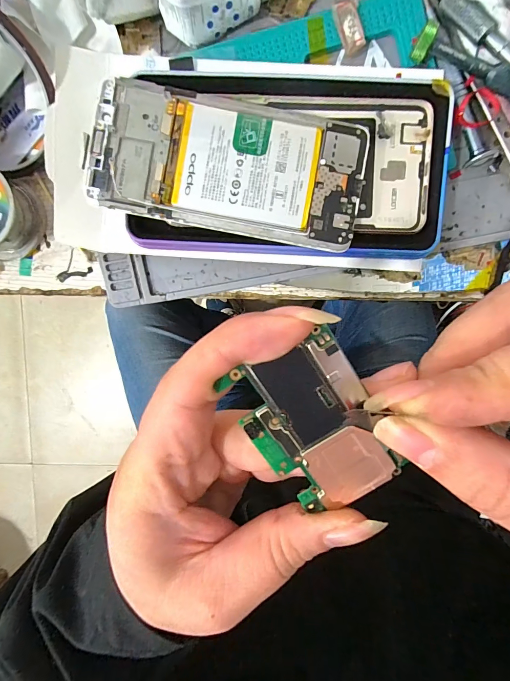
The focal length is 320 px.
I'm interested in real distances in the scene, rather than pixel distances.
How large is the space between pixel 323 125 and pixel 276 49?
6.5 cm

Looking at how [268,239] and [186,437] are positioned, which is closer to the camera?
[186,437]

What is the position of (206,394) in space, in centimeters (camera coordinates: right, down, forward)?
(-1.5, 1.6, 9.8)

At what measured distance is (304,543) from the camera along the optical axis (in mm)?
110

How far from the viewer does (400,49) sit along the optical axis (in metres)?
0.200

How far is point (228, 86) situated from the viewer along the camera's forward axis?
18.9cm

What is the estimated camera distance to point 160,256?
0.218 metres

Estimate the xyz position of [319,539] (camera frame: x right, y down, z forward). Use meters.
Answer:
(0.022, 0.067, 0.109)

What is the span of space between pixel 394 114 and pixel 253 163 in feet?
0.295

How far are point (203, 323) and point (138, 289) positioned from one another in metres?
0.415

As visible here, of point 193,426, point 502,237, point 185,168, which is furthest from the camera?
point 502,237

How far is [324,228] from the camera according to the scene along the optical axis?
18.5 centimetres

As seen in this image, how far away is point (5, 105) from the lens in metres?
0.215

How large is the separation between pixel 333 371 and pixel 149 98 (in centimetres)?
19.0

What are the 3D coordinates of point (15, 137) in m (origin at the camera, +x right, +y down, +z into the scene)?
(-0.163, -0.138, 0.219)

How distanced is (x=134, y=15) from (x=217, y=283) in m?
0.167

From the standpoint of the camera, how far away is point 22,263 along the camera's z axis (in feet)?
0.747

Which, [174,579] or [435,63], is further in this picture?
[435,63]

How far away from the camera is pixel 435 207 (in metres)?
0.190

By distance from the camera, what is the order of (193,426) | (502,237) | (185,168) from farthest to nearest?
(502,237) > (185,168) > (193,426)

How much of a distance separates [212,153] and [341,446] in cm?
16.8

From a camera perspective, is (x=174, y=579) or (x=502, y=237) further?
(x=502, y=237)

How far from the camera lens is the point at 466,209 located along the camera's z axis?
8.26 inches
